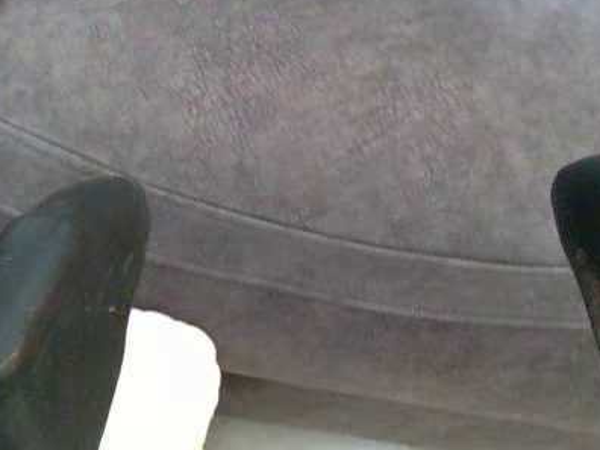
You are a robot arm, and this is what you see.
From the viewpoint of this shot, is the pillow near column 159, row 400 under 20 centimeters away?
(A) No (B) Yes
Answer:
A
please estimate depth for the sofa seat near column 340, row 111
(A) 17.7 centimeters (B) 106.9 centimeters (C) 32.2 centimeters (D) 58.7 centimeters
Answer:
C
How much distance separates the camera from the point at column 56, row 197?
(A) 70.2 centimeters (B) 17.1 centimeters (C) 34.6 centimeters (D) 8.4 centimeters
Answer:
D
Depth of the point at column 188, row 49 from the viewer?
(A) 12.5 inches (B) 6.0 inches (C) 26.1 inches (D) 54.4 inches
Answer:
A
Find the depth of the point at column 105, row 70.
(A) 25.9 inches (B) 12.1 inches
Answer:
B
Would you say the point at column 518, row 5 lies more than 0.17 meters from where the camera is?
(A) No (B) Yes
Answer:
B
